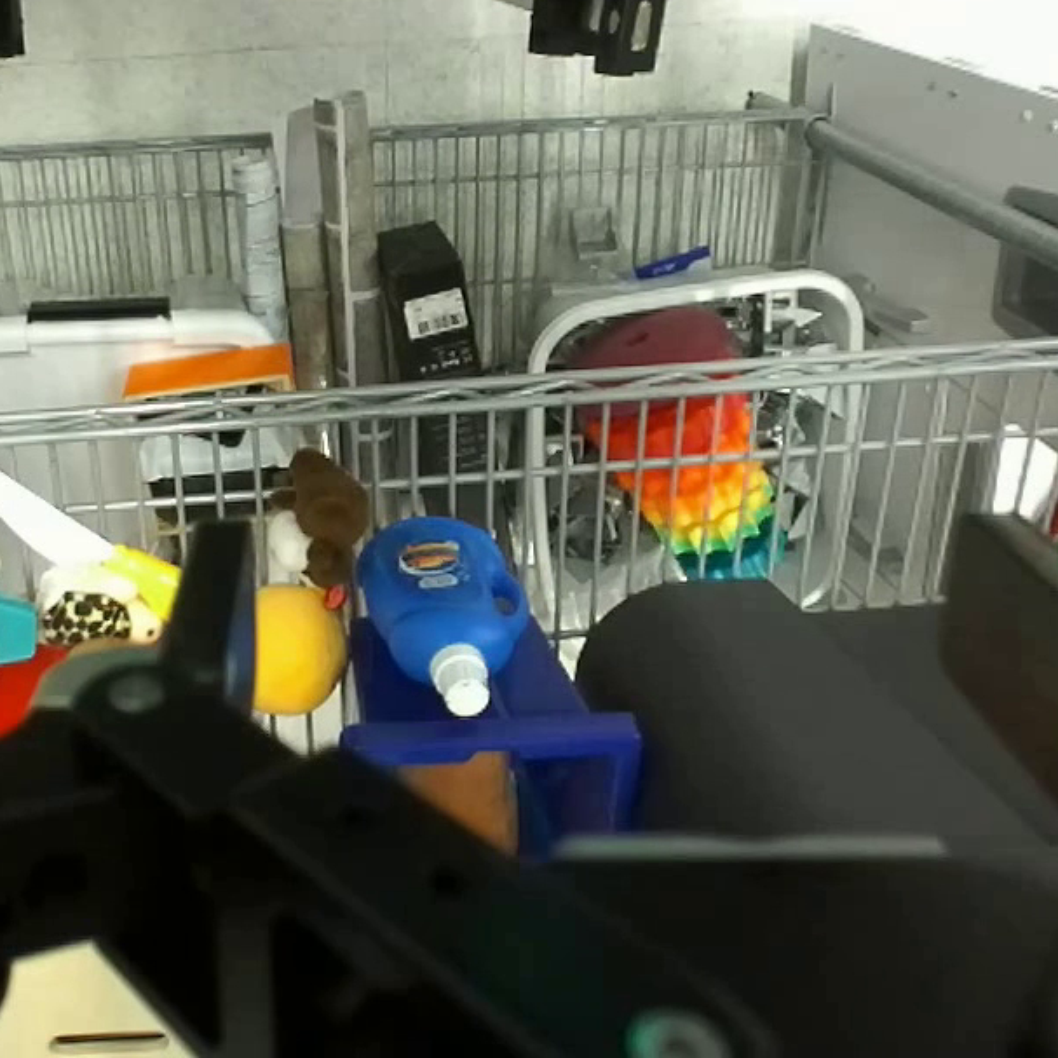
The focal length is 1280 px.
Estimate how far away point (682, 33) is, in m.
1.290
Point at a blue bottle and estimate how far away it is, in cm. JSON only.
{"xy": [445, 602], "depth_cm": 59.6}
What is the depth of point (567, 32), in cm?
57.9
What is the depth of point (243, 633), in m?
0.138
